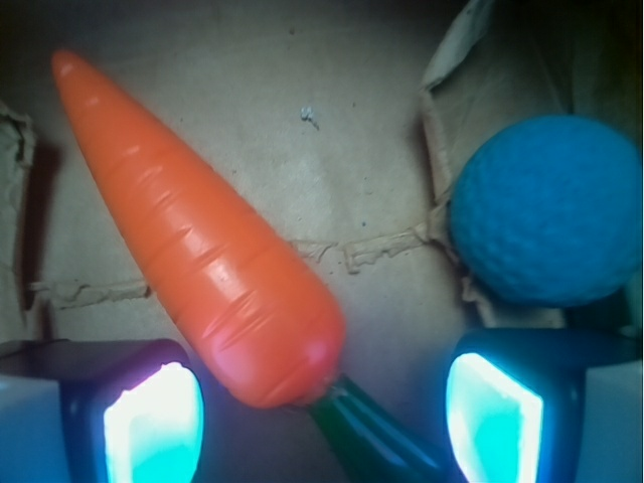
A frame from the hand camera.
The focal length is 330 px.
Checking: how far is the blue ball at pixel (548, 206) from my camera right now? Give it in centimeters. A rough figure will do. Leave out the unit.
5
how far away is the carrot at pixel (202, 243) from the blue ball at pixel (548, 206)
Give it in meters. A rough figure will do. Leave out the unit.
0.06
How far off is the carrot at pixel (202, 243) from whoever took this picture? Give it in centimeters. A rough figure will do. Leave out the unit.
6
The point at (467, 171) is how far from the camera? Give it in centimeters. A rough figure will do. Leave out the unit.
7
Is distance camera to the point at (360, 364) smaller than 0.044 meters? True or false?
false
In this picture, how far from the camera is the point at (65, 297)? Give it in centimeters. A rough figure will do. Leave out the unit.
7
